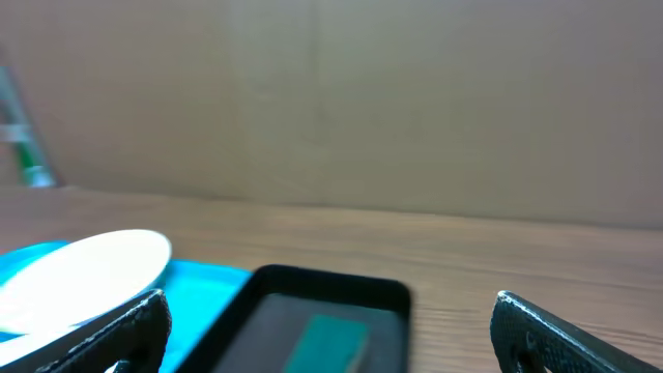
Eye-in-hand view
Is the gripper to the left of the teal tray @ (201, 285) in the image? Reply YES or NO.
NO
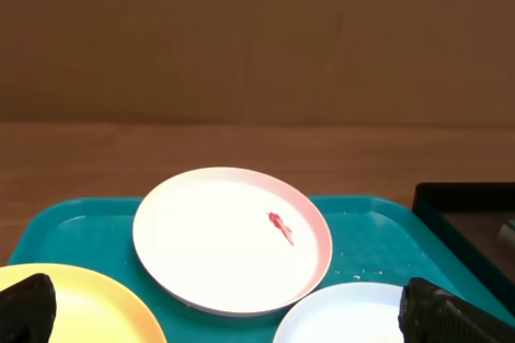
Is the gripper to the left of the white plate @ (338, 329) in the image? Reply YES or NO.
YES
